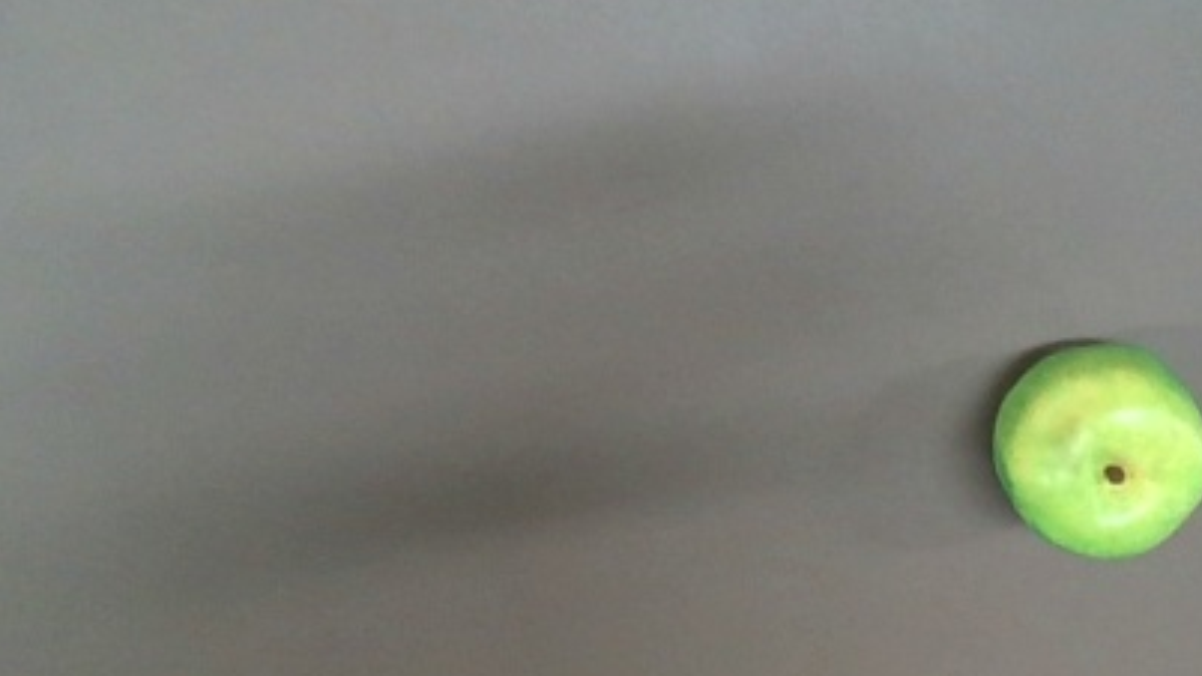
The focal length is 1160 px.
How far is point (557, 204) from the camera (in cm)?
44.9
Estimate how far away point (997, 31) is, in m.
0.423
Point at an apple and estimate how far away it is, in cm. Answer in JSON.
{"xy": [1107, 450], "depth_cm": 42.6}
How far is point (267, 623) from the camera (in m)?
0.526
